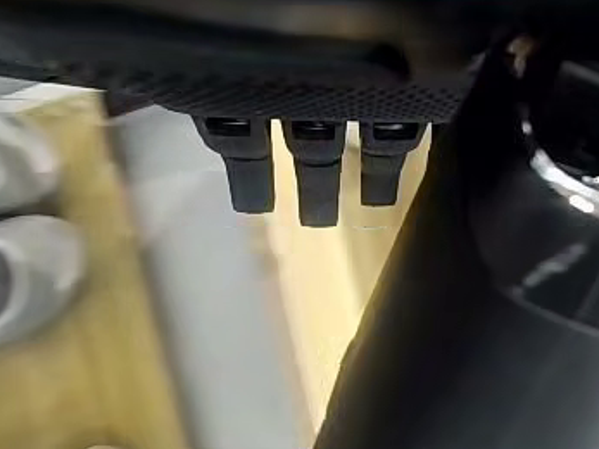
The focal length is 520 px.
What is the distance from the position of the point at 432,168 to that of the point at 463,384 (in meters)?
0.026

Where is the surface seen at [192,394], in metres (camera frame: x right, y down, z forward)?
(-0.114, 0.185, 0.597)

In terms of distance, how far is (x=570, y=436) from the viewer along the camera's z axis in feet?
0.194

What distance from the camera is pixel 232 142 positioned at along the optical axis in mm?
122

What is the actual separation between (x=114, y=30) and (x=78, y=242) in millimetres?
514

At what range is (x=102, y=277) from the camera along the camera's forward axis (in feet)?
1.833

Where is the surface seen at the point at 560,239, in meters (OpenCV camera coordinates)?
(0.026, 0.001, 0.049)

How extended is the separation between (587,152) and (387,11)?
2.8 cm

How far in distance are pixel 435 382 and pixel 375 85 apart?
3.9 cm

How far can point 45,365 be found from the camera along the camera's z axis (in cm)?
53.9

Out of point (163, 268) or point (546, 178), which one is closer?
point (546, 178)

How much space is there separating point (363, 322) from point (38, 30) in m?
0.053

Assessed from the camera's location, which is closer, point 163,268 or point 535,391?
point 535,391

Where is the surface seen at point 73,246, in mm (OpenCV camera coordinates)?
(-208, 20, 525)

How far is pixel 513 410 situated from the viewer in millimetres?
59

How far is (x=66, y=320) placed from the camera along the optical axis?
22.35 inches

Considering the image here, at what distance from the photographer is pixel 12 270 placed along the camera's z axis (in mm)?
466

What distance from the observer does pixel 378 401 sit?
7.0 cm

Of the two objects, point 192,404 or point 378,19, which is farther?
point 192,404

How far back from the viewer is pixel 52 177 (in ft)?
1.688
